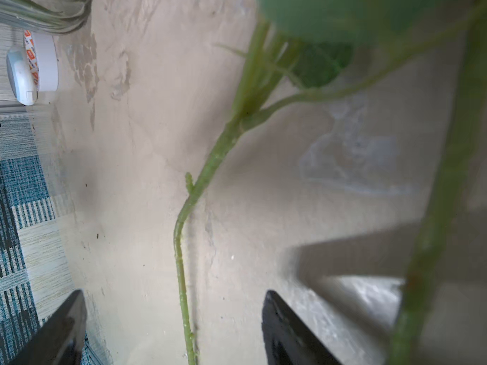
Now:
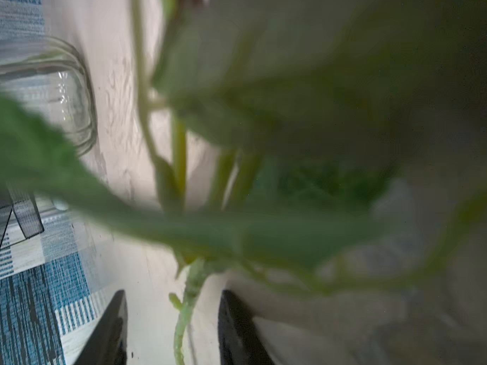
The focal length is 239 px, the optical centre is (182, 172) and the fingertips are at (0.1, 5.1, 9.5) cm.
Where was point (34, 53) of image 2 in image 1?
out of view
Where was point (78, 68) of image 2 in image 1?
out of view
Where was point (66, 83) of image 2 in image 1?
out of view
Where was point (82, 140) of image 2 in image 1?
[72, 14]
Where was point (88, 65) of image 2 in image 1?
out of view
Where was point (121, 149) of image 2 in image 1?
[122, 28]
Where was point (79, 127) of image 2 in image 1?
out of view
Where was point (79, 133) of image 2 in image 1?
[69, 3]
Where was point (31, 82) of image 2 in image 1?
out of view
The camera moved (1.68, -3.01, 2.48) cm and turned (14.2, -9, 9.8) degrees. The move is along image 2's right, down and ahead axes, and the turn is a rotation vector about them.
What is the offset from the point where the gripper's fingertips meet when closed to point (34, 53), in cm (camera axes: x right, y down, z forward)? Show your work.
Same point in image 1: out of view, so can't triangulate
Estimated depth: about 19.6 cm
Right of the camera: about -12.2 cm
Down from the camera: about -9.2 cm
Offset = (right, down, depth) - fingertips = (-12.2, -9.2, 19.6) - (0.1, 5.1, 9.5) = (-12.3, -14.3, 10.1) cm
Between the fingers? no
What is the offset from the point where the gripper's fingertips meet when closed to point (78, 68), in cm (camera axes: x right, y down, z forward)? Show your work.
Same point in image 1: out of view, so can't triangulate
Estimated depth: about 20.3 cm
Right of the camera: about -8.8 cm
Down from the camera: about -8.3 cm
Offset = (right, down, depth) - fingertips = (-8.8, -8.3, 20.3) - (0.1, 5.1, 9.5) = (-8.9, -13.4, 10.8) cm
Between the fingers? no
